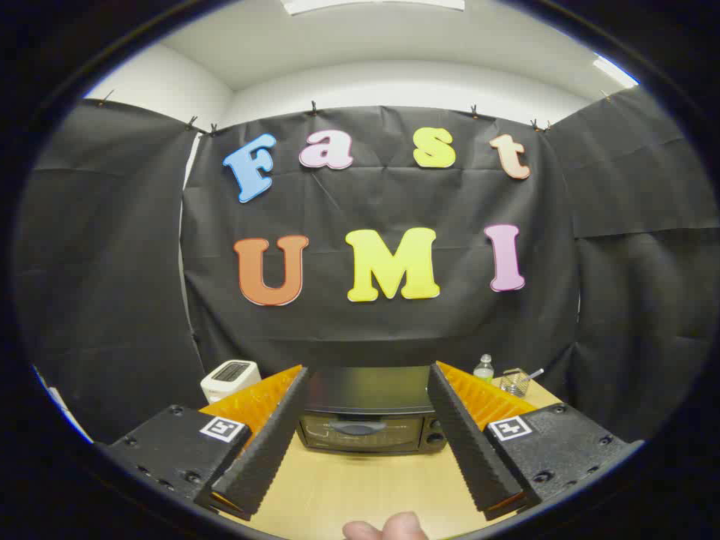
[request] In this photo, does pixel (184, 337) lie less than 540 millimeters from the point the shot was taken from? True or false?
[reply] false
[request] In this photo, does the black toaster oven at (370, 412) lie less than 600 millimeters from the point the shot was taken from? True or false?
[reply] true
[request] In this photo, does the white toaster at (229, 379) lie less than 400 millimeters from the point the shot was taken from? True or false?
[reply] false
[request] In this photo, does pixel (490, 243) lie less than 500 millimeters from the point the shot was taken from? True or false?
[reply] false
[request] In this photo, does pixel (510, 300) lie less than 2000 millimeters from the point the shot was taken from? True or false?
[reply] true
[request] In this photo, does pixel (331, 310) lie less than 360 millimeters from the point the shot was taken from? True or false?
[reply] false
